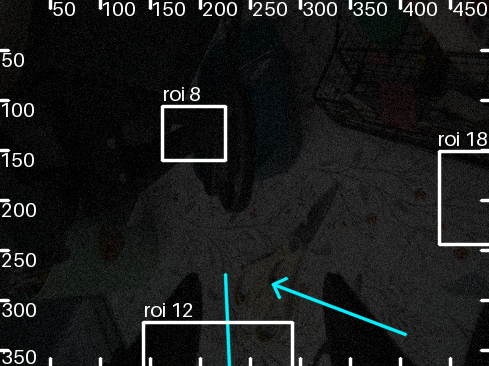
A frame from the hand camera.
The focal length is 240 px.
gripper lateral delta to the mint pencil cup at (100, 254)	Left by 25.5 centimeters.
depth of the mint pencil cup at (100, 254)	37.0 centimeters.
